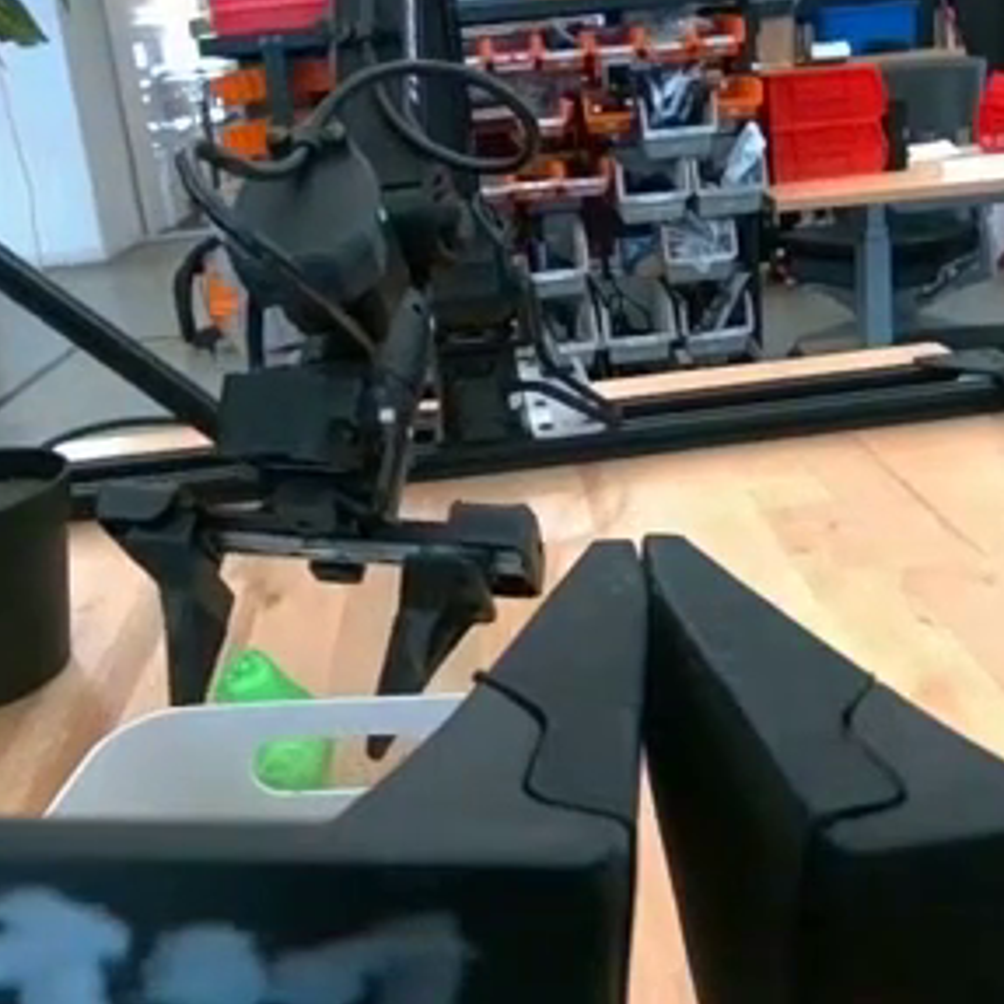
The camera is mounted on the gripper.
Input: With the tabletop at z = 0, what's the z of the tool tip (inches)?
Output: about 7.9 inches
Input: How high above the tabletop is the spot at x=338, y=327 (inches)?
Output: about 6.0 inches
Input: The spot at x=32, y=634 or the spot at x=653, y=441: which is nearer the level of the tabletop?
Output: the spot at x=653, y=441
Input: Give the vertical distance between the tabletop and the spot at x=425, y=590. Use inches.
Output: about 2.1 inches
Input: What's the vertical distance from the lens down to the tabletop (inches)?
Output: about 10.0 inches
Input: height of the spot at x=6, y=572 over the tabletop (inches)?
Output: about 2.3 inches
